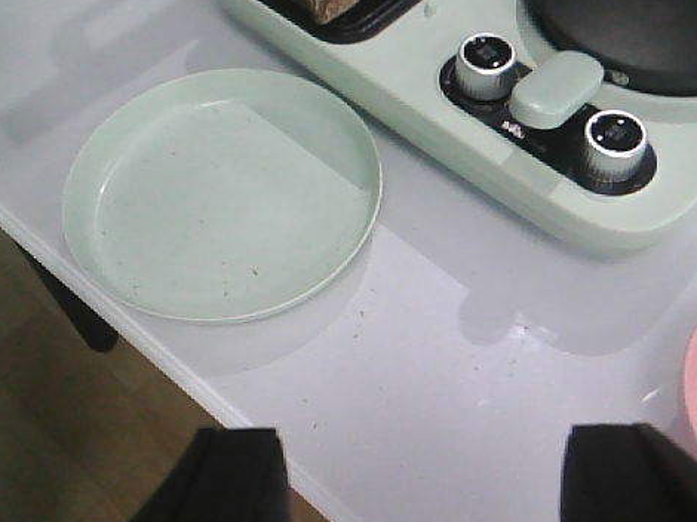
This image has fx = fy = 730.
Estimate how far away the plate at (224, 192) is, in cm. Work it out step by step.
Real span ≈ 18.6 cm
Edge pixels: (63, 196), (380, 196)
Span in the image = 380 - 63 = 317 px
Distance from the camera = focal length * real span / span in the image = 730 * 18.6 / 317 = 42.8 cm
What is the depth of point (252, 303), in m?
0.409
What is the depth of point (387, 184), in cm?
45.9
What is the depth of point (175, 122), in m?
0.479
